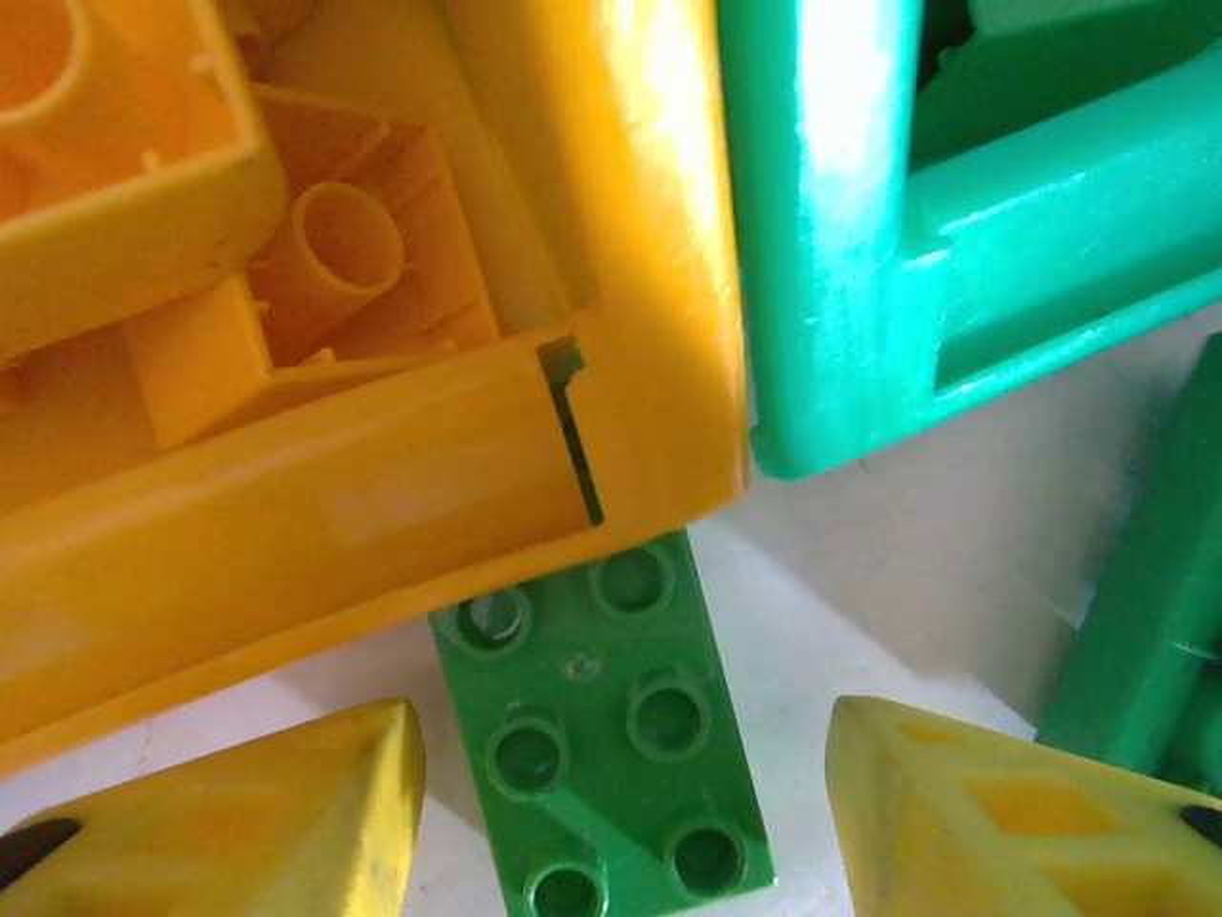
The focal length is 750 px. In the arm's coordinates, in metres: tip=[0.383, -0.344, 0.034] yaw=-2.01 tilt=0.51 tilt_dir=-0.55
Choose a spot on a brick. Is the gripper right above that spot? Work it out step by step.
Brick: pixel (611, 736)
Where the gripper would land: (624, 736)
Gap right in the picture: about -0.002 m
Gap up in the picture: about 0.002 m
Picture right, in the arm's axes = (cos(yaw), sin(yaw)) = (cos(-2.01), sin(-2.01)) = (-0.425, -0.905)
Picture up, in the arm's axes = (-sin(yaw), cos(yaw)) = (0.905, -0.425)
Move = gap right * picture right + gap up * picture up = -0.002 * (-0.425, -0.905) + 0.002 * (0.905, -0.425) = (0.003, 0.001) m
New position = tip + move = (0.383, -0.344) + (0.003, 0.001) = (0.386, -0.343) m
Distance to move = sqrt(0.003^2 + 0.001^2) = 0.003 m
Lined up (within 0.02 m)? 0.003 < 0.02, so yes
